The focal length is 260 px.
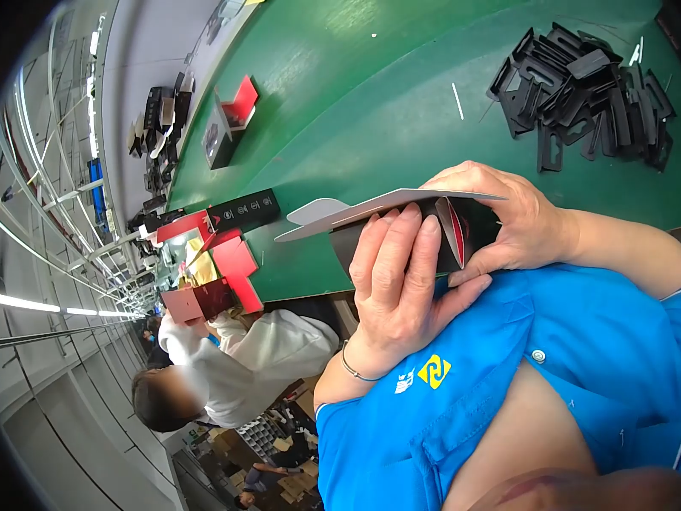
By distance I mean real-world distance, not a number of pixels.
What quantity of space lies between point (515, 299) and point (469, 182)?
109 mm

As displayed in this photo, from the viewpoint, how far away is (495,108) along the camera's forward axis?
0.218m

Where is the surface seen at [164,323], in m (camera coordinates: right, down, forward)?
(-0.455, 0.163, 0.541)

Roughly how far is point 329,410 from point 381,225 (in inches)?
9.54

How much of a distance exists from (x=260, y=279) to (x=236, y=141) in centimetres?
38.6

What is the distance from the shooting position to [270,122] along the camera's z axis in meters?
0.485

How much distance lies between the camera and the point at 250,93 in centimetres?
47.9

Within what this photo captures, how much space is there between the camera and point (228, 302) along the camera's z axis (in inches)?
33.27

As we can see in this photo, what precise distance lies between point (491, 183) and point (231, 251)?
0.756m

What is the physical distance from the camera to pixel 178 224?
412 millimetres

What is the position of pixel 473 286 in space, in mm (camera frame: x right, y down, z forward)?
(96, 22, 171)

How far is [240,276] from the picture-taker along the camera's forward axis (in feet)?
2.561

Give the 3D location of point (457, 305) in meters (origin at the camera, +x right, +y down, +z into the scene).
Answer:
(0.087, 0.037, 0.178)

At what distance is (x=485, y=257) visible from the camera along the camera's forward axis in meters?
0.166

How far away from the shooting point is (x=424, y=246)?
0.150 meters

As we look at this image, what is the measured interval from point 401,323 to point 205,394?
21.38 inches

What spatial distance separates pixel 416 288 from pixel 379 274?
2.6cm

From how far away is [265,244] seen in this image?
63.5cm
